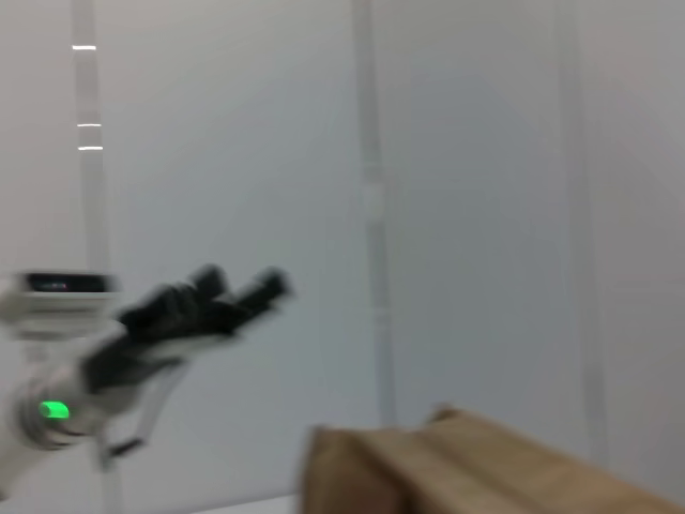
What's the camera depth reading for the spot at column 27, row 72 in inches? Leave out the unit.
30.9
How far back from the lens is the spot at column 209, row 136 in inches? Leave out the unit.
34.4
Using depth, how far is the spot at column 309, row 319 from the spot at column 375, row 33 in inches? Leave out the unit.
16.9
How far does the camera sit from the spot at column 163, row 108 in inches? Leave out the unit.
33.4
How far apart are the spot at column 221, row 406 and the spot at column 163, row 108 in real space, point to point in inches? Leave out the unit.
15.9
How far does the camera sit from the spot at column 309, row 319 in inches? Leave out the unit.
36.6
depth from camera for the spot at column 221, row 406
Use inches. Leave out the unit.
34.7
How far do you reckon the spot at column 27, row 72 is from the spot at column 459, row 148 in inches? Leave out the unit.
22.5
